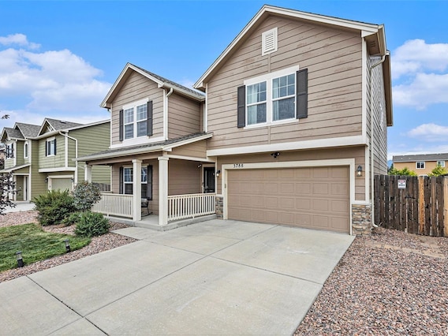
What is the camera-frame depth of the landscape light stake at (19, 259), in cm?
501.6
